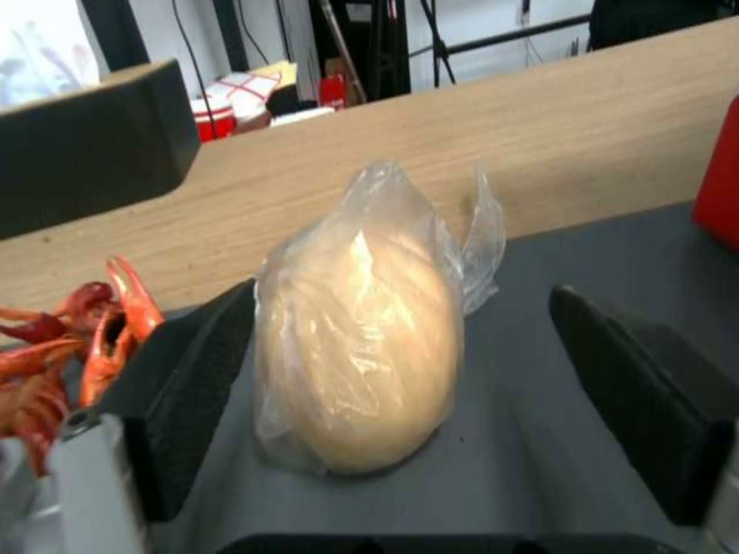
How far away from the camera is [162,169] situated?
0.34 m

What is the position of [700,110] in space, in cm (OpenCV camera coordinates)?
(23.5, -8.8, 26.4)

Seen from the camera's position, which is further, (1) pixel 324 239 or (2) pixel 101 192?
(2) pixel 101 192

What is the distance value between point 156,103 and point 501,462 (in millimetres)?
368

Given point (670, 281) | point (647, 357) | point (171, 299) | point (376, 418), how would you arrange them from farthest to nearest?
point (171, 299) > point (670, 281) > point (376, 418) > point (647, 357)

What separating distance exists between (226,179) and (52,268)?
14.0 centimetres

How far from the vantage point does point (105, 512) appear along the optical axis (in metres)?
0.06

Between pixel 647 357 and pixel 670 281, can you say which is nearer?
pixel 647 357

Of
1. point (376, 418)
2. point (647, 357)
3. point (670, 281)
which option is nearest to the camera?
point (647, 357)

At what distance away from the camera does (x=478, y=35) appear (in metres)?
2.29

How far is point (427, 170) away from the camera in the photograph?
279mm

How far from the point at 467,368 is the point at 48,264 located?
32.4 cm

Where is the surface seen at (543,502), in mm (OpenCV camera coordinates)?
(56, 55, 119)

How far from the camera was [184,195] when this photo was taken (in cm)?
33.0

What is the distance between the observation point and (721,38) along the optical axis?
342mm

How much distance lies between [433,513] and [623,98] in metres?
0.30

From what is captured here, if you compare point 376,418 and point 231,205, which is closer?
point 376,418

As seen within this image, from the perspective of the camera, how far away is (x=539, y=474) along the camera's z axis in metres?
0.12

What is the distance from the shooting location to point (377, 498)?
13.0cm

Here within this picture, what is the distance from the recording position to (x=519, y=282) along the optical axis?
0.606ft

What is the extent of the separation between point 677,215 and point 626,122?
3.92 inches

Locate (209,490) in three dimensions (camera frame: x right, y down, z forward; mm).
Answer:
(-62, 62, 144)

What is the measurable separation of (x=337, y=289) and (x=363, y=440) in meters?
0.04
